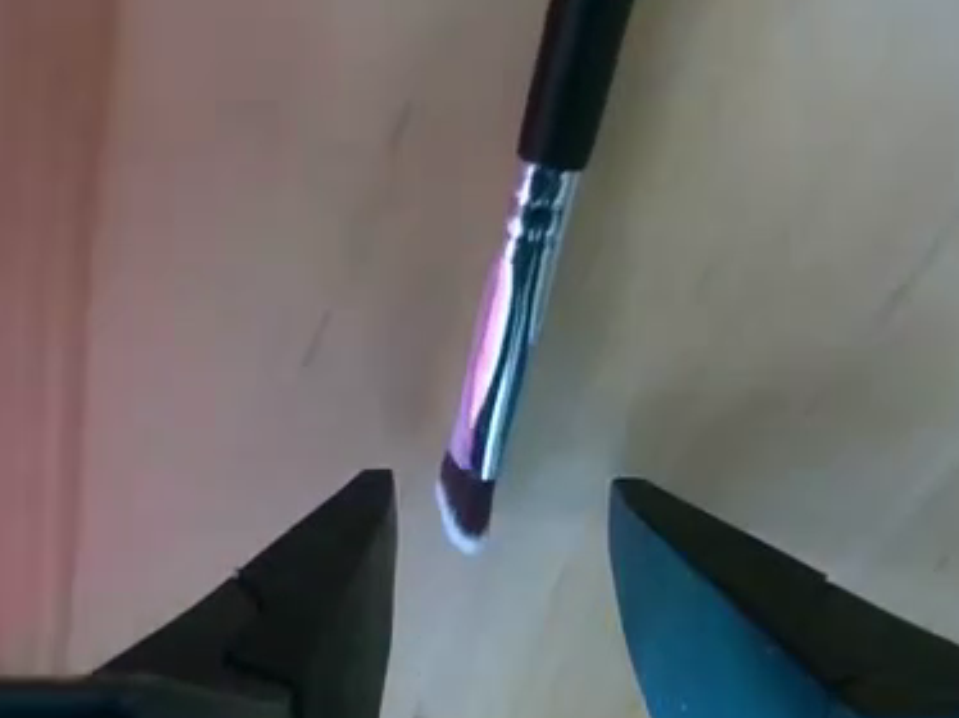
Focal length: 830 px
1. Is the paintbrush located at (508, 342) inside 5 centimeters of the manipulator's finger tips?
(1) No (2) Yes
2
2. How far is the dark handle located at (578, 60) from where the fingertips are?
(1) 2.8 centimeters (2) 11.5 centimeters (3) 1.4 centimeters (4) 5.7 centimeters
4
